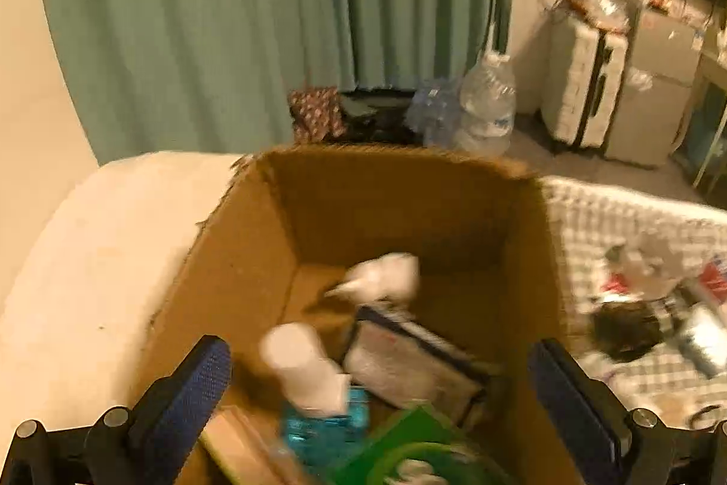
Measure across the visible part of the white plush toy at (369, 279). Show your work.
Actual size ≈ 6.7 cm
Endpoints: (341, 280), (418, 279)
Size in the image = √((418 - 341)² + (280 - 279)²) = 77 px
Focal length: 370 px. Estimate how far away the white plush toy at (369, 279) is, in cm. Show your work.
Distance from the camera = focal length × actual size / size in the image = 370 × 6.7 / 77 = 32.2 cm
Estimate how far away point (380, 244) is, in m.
0.34
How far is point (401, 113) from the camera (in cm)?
168.3
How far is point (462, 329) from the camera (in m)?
0.30
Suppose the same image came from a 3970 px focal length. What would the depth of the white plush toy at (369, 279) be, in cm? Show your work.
Distance from the camera = focal length × actual size / size in the image = 3970 × 6.7 / 77 = 345.4 cm
